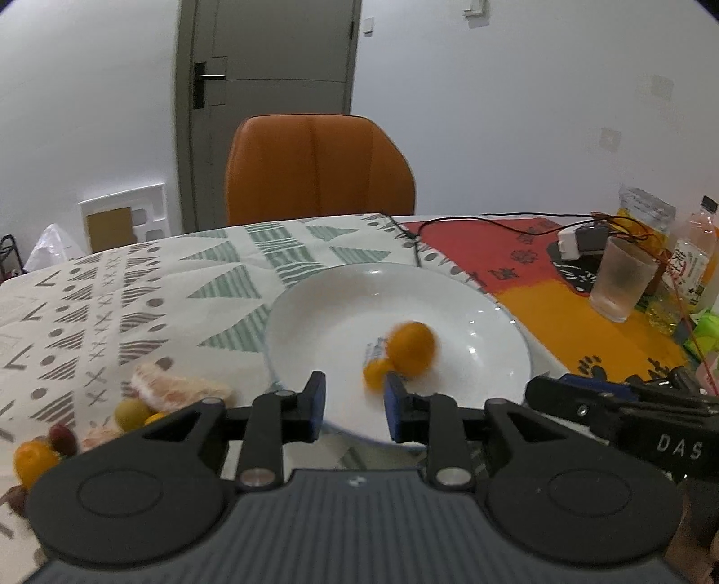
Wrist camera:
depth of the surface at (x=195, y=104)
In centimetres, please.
122.7 centimetres
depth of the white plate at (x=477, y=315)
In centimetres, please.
29.7 centimetres
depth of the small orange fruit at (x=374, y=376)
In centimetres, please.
23.6 centimetres
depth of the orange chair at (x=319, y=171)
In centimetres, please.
76.6 centimetres
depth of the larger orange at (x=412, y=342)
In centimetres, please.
23.8 centimetres
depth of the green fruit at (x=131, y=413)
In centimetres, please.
17.8 centimetres
